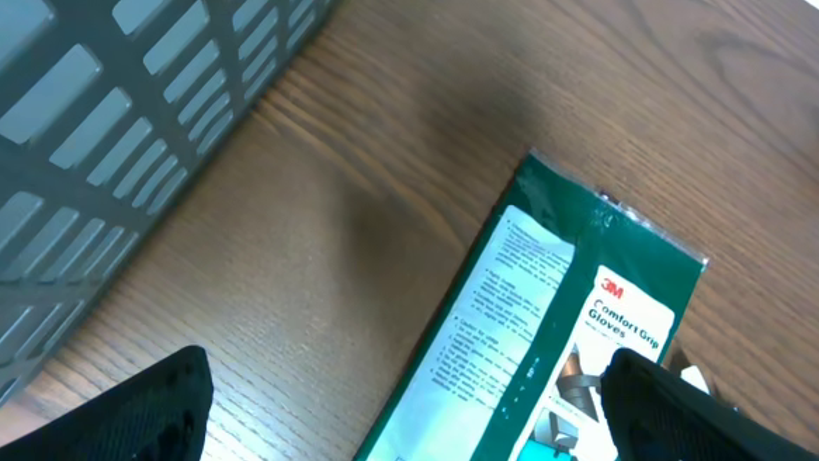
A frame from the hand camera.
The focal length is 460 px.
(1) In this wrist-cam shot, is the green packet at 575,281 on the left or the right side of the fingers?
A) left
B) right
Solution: B) right
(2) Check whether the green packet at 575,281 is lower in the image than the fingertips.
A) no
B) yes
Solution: A) no
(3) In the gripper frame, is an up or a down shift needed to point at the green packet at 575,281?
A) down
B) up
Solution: A) down
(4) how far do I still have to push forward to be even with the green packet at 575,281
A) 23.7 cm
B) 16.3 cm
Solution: B) 16.3 cm
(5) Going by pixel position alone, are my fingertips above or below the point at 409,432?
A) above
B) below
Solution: A) above
